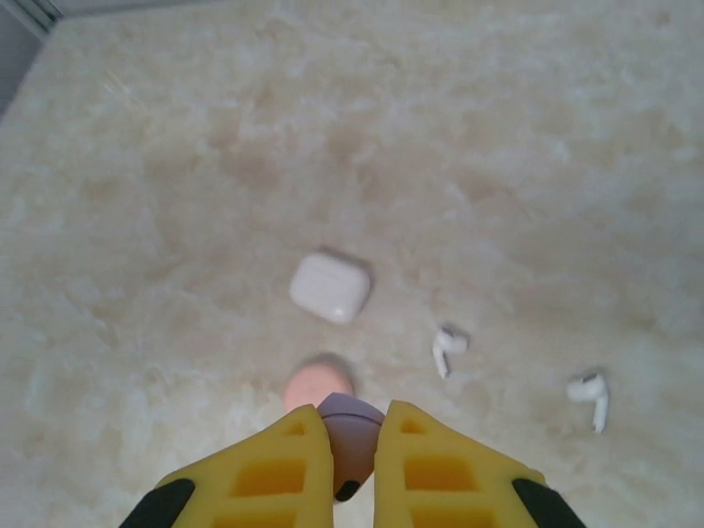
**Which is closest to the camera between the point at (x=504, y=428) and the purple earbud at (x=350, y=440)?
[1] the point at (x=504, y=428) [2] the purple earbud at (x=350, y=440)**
2

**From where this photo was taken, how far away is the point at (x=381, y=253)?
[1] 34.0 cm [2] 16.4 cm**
1

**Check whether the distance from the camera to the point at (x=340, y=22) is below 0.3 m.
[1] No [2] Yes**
1

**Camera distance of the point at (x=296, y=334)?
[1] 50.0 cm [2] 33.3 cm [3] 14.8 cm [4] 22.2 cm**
2

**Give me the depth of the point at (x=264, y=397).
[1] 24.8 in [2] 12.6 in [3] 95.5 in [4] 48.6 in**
2

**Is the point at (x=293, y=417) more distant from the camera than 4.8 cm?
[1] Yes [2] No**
1

